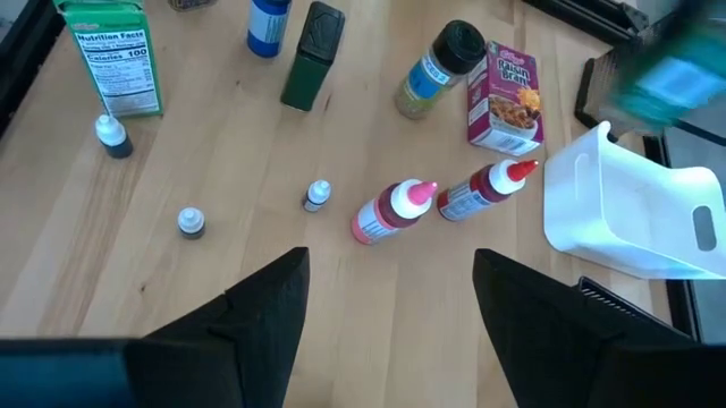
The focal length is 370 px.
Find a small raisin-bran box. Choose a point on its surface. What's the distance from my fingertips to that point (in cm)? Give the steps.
Where the fingertips would meet: at (397, 264), depth ≈ 10.9 cm
Small raisin-bran box: at (505, 118), depth ≈ 40.6 cm
Ahead = object depth − fingertip depth = 40.6 − 10.9 = 29.7 cm
Right of the fingertips ≈ 14.8 cm
Down from the fingertips ≈ -11.1 cm
Total distance = √(ahead² + right² + down²) = √(29.7² + 14.8² + (-11.1)²) = 35.0 cm
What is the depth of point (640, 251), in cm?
36.9
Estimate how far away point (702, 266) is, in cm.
42.4
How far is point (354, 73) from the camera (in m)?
0.404
